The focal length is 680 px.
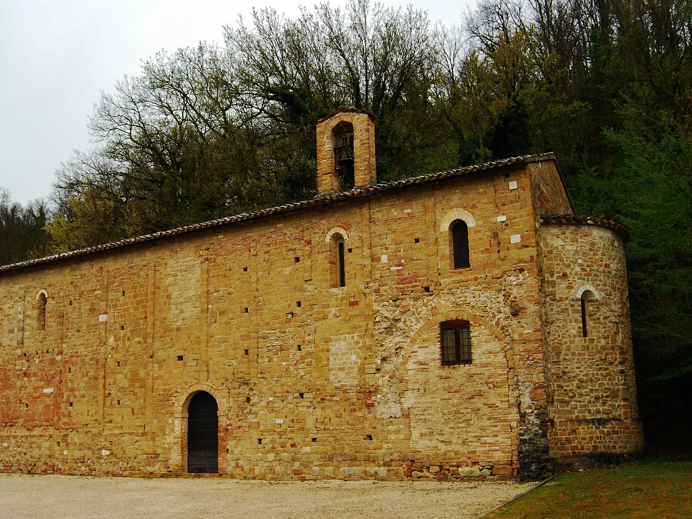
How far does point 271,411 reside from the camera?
15.7 metres

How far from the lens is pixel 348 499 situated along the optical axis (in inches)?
457

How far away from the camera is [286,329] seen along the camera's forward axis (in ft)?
52.4

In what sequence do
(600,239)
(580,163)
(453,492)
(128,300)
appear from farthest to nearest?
(580,163)
(128,300)
(600,239)
(453,492)

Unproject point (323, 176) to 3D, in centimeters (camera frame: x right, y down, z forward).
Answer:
(-58, -213, 1761)

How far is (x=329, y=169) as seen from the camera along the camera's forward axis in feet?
57.8

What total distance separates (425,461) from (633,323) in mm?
7947

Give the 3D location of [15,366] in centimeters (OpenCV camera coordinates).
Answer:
(-998, 323, 2082)

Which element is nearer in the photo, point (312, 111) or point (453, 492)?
point (453, 492)

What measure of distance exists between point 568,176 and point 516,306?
15.8m

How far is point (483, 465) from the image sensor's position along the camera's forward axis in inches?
511

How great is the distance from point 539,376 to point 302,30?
21.6 m

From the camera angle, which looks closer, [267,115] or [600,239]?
[600,239]

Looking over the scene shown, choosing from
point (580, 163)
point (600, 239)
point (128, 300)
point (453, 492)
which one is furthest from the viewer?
point (580, 163)

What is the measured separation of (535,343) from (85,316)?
12920 mm

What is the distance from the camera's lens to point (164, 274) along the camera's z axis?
18295 millimetres

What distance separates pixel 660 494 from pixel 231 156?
22.3 meters

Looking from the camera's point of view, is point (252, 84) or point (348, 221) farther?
point (252, 84)

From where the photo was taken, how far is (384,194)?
15207mm

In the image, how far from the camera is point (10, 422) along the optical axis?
66.9 feet

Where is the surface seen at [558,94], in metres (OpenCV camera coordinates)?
(9.25, -7.18, 29.51)

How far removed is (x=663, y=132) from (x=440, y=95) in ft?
32.3

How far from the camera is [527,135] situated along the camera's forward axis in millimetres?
24802
